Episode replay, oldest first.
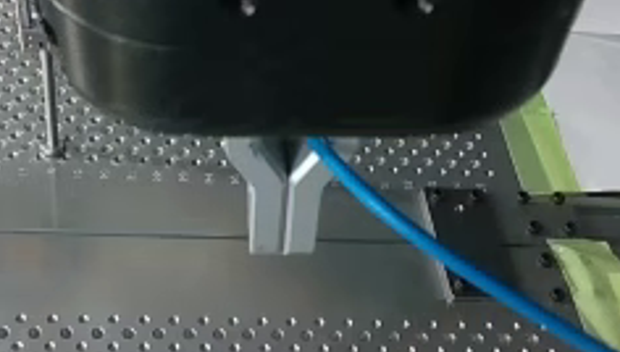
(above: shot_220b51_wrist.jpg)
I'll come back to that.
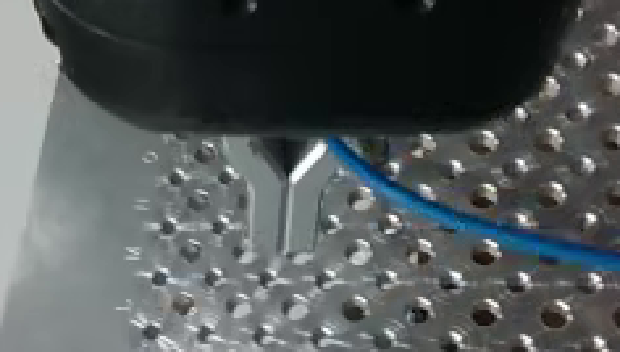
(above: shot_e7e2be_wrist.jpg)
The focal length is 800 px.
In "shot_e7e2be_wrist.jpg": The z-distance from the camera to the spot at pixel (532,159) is 27.5cm.
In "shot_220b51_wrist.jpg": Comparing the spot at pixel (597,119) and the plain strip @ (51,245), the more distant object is the spot at pixel (597,119).
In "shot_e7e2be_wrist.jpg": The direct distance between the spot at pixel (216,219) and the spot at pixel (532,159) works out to 10.9cm.
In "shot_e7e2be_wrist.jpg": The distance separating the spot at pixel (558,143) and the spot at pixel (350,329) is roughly 9.3cm.
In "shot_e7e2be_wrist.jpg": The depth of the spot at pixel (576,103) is 28.0cm.
